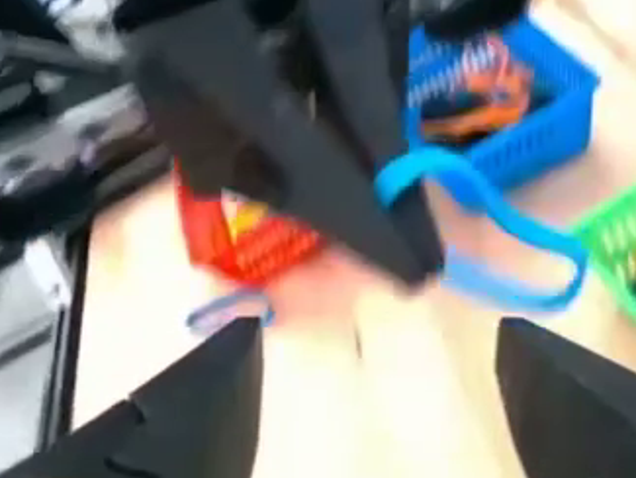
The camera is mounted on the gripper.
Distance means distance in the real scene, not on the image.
Find the distance between pixel (378, 143) and pixel (224, 32). Reply in plain English.
Answer: The actual distance between pixel (378, 143) and pixel (224, 32) is close to 0.044 m.
Which is the far one, pixel (464, 388) or pixel (462, 136)? Reply in plain English.
Answer: Of pixel (464, 388) and pixel (462, 136), the one sitting further away is pixel (462, 136).
Pixel (224, 32) is how far from the camera? Reply in plain English.
Answer: In this image, the depth of pixel (224, 32) is roughly 0.147 m.
how far away is pixel (355, 53) from the camera in this shot
Reply in plain English.
Answer: The depth of pixel (355, 53) is 0.150 m.
Give the depth of pixel (378, 143) relative to the camera. Reply in plain English.
Answer: The depth of pixel (378, 143) is 0.142 m.
Work out how far pixel (81, 157) is from the camera's viewpoint. Reply in plain English.
Answer: The camera sees pixel (81, 157) at a depth of 0.186 m.
Camera distance of pixel (609, 243)? Reply in plain English.
Answer: From the lens, pixel (609, 243) is about 0.316 m away.
